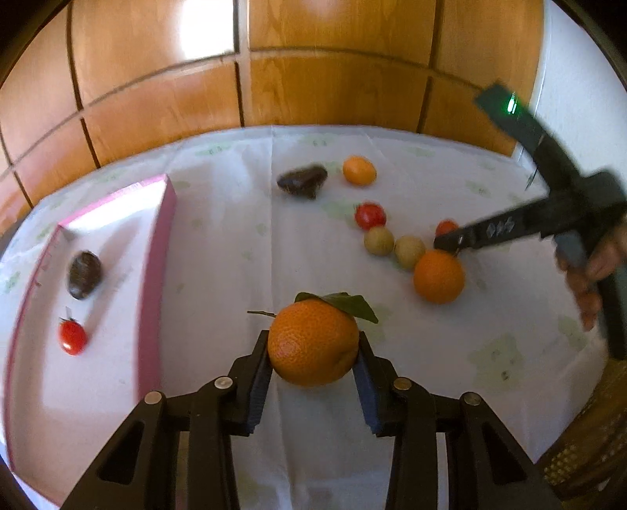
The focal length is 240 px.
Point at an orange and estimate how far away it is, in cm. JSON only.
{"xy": [312, 339], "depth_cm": 8.7}
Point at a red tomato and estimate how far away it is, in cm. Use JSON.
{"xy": [368, 215], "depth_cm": 19.9}
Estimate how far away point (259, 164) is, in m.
0.282
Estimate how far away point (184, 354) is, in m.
0.130
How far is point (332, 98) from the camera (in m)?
0.378
